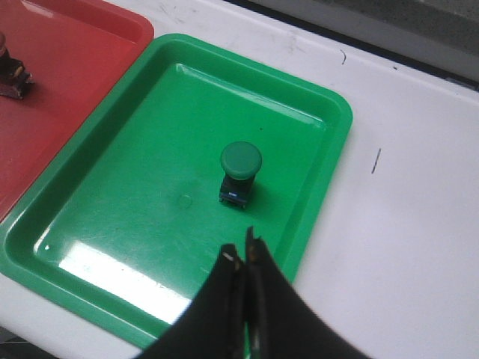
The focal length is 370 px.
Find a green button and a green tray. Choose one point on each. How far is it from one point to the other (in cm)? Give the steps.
Green button: at (242, 160), depth ≈ 33.0 cm
Green tray: at (117, 233), depth ≈ 36.3 cm
Offset across the image ≈ 14.1 cm
Depth offset = 36.3 - 33.0 = 3.3 cm
Distance = √(offset across the image² + depth offset²) = √(14.1² + 3.3²) = 14.5 cm
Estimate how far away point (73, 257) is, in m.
0.348
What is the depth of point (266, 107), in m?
0.456
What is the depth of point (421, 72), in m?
0.507
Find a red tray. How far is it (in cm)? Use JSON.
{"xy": [77, 45], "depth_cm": 47.5}
